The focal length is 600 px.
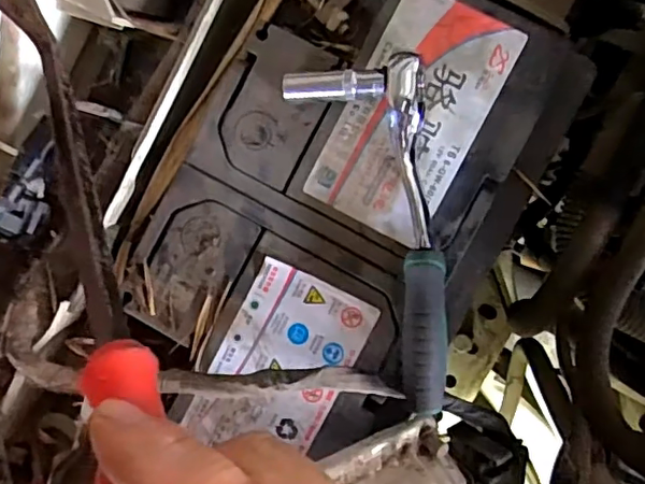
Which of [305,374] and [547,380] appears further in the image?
[547,380]

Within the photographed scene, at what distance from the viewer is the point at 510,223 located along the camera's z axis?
29.0 cm

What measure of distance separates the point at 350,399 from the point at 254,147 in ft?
0.416

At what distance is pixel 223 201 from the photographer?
0.945 feet

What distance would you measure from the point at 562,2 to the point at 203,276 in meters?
0.253

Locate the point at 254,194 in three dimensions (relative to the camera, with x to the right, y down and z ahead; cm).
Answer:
(-3.2, -2.3, 28.5)

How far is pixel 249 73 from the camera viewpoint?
28.7 cm

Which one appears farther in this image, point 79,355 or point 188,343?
point 79,355

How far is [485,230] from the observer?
288 mm

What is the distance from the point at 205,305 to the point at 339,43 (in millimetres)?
144

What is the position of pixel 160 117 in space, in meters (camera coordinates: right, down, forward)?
(-0.077, -0.060, 0.291)

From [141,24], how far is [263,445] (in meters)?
0.233

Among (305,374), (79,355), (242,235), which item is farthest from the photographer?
(79,355)

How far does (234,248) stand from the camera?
0.945 ft

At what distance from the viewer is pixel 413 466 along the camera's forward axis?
26.4cm

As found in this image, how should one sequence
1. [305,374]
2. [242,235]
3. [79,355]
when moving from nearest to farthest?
[305,374], [242,235], [79,355]

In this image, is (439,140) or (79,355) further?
(79,355)

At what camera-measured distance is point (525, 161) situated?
284mm

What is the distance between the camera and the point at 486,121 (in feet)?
0.882

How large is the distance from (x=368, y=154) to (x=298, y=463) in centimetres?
16.3

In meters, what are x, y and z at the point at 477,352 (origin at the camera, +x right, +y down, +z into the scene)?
(0.109, 0.077, 0.413)

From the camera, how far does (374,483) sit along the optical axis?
0.835 ft

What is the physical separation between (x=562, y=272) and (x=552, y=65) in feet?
0.312
